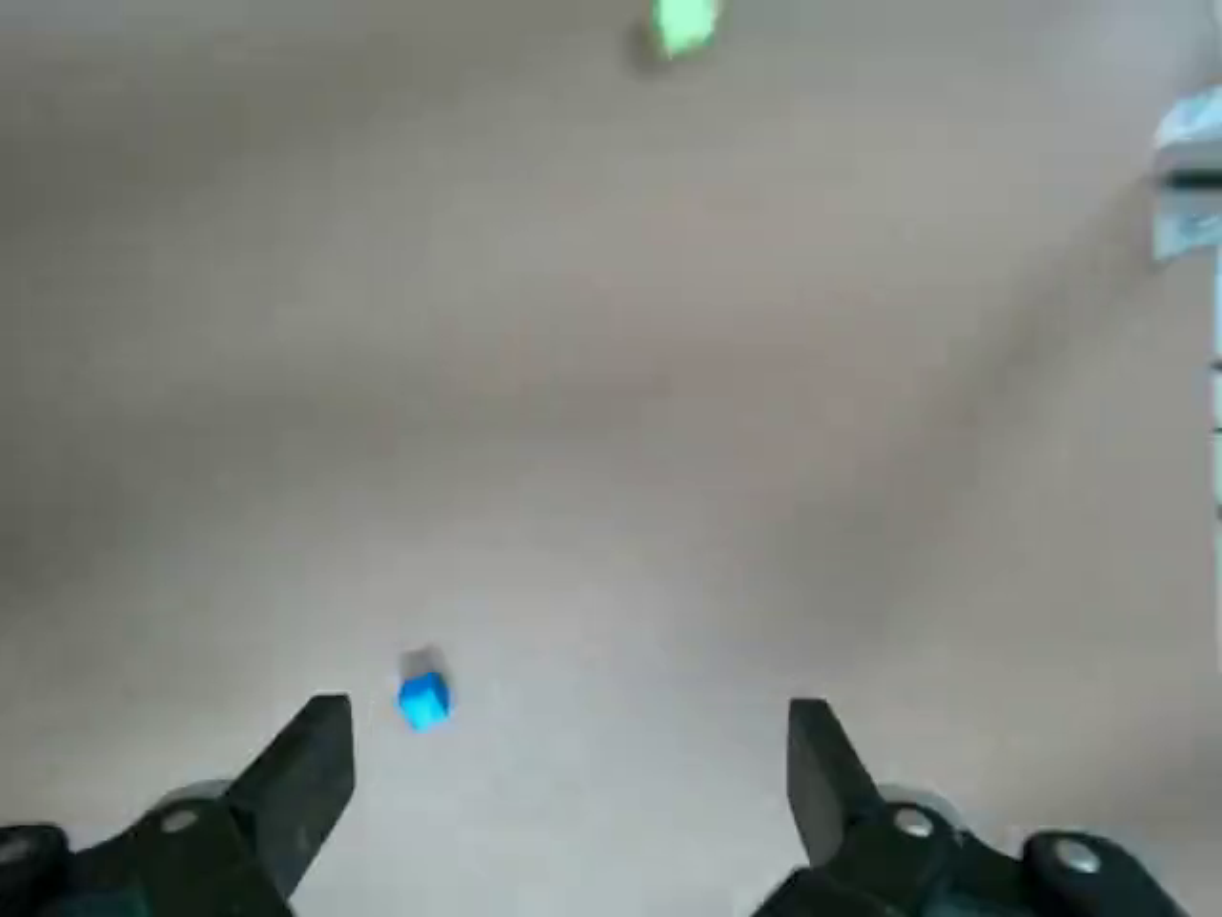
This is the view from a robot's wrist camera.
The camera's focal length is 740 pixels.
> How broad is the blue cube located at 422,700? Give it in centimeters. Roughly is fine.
About 3 cm
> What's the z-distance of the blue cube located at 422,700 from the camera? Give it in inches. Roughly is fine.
About 15 in
